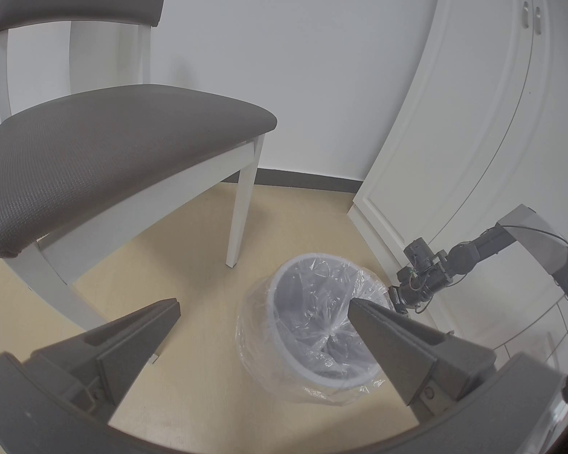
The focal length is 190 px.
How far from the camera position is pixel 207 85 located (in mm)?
525

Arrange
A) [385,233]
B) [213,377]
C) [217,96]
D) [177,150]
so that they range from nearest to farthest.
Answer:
[177,150] < [217,96] < [213,377] < [385,233]

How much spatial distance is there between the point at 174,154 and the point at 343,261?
1.112 feet

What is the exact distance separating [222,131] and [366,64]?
0.849m

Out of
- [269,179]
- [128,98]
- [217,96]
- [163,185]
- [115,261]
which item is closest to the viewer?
[163,185]

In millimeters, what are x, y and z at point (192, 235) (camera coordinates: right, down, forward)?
(-303, 31, 580)

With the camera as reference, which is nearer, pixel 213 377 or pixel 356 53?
pixel 213 377

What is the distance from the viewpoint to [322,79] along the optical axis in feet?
2.035

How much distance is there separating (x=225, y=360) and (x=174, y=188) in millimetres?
404

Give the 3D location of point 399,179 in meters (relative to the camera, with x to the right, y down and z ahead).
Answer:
(0.444, -0.173, 0.646)

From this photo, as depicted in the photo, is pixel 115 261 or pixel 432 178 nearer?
pixel 115 261

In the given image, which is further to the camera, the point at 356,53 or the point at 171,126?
the point at 356,53

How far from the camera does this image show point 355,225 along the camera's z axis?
902 millimetres

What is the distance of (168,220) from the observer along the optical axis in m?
0.589

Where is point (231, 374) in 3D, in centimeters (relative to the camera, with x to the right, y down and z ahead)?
(-10.8, 33.5, 35.0)

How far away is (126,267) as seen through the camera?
0.421 m

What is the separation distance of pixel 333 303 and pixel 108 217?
401 millimetres

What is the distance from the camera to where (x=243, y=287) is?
0.517m

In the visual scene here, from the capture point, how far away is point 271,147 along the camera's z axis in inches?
31.37

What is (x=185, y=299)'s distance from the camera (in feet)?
1.421

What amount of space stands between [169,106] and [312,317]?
410 millimetres

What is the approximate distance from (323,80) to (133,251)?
93.4cm

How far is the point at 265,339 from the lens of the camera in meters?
0.240
